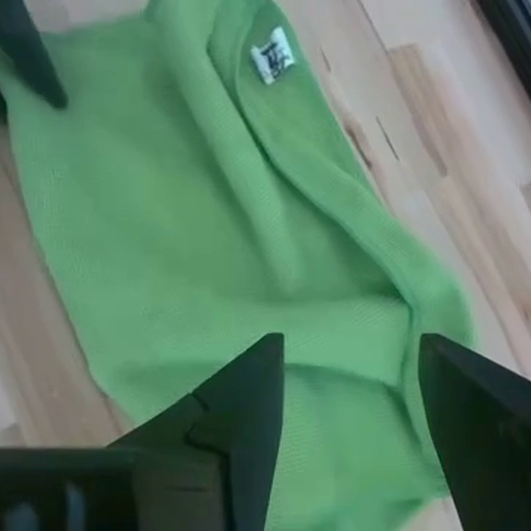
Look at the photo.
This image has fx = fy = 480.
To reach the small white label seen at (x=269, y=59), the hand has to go left.
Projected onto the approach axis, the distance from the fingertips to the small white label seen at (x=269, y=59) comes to 0.196 m.
